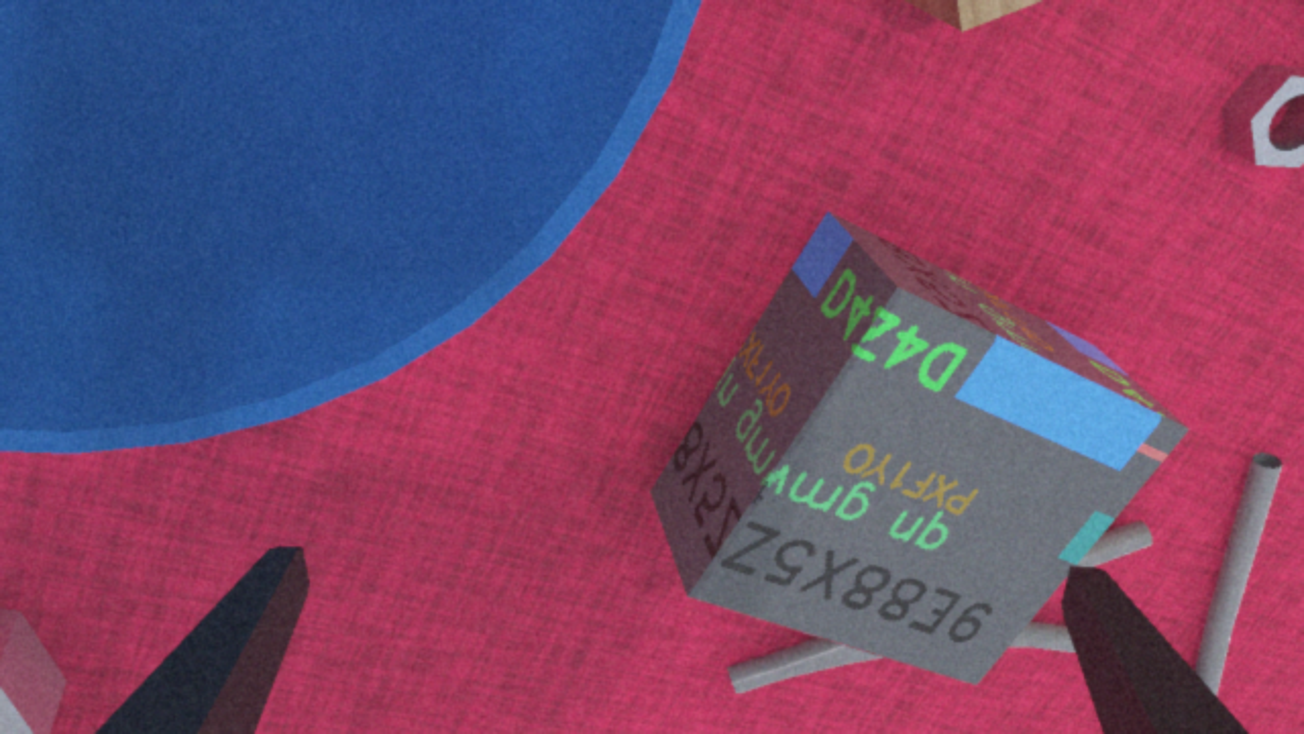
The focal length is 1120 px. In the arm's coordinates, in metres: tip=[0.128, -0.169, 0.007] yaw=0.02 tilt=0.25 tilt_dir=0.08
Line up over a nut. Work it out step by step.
Nut: pixel (1256, 115)
Going straight down, the gripper lands at: (559, 232)
Offset right in the image: about 0.122 m
Offset up in the image: about 0.016 m
Image right, in the arm's axes = (cos(yaw), sin(yaw)) = (cos(0.02), sin(0.02)) = (1.000, 0.020)
Image up, in the arm's axes = (-sin(yaw), cos(yaw)) = (-0.020, 1.000)
Move = offset right * image right + offset up * image up = 0.122 * (1.000, 0.020) + 0.016 * (-0.020, 1.000) = (0.122, 0.018) m
Target = tip + move = (0.128, -0.169) + (0.122, 0.018) = (0.250, -0.151) m
Distance to move = sqrt(0.122^2 + 0.018^2) = 0.123 m
Lined up before moving (within 0.02 m)? 0.123 >= 0.02, so no
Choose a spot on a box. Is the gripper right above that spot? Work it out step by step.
Box: pixel (903, 459)
Going straight down, the gripper lands at: (559, 232)
Offset right in the image: about 0.052 m
Offset up in the image: about -0.031 m
Image right, in the arm's axes = (cos(yaw), sin(yaw)) = (cos(0.02), sin(0.02)) = (1.000, 0.020)
Image up, in the arm's axes = (-sin(yaw), cos(yaw)) = (-0.020, 1.000)
Move = offset right * image right + offset up * image up = 0.052 * (1.000, 0.020) + (-0.031) * (-0.020, 1.000) = (0.053, -0.030) m
Target = tip + move = (0.128, -0.169) + (0.053, -0.030) = (0.181, -0.199) m
Distance to move = sqrt(0.053^2 + (-0.030)^2) = 0.061 m
Lined up (within 0.02 m)? 0.061 >= 0.02, so no
